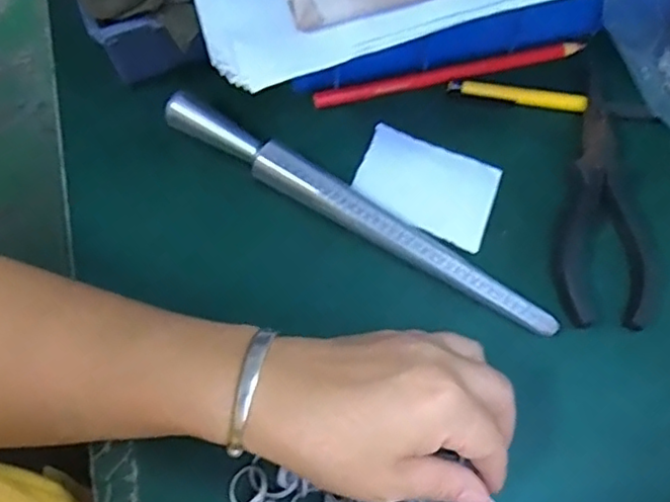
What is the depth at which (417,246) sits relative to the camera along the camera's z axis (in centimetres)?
33.4

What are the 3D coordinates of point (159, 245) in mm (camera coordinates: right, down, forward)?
(-100, -3, 364)

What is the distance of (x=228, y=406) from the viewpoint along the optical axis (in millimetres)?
244

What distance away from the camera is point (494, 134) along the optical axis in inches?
14.59

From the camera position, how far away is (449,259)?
0.33m

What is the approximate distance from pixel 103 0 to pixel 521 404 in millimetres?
295

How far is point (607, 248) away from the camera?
342 mm

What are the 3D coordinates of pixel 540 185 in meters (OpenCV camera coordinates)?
(0.117, -0.037, 0.356)

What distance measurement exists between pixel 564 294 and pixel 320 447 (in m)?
0.17

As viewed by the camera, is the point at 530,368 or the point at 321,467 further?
the point at 530,368

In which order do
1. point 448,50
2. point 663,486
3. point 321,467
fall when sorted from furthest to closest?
point 448,50 > point 663,486 > point 321,467

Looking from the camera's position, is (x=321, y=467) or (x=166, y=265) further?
(x=166, y=265)

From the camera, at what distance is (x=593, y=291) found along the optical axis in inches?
13.20

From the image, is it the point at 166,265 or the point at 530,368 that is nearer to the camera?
the point at 530,368

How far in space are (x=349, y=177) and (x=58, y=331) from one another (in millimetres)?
176

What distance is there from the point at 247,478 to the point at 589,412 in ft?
0.58

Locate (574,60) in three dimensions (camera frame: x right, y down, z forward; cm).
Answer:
(14.6, -11.6, 38.2)

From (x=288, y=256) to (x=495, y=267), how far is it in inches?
4.52

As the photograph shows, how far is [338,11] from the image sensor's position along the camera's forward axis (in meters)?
0.28

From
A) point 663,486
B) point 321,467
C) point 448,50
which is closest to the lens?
point 321,467

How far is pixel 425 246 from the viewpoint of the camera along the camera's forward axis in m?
0.33

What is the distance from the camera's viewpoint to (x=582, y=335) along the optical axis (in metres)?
0.33

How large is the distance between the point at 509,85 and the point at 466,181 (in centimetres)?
6.7
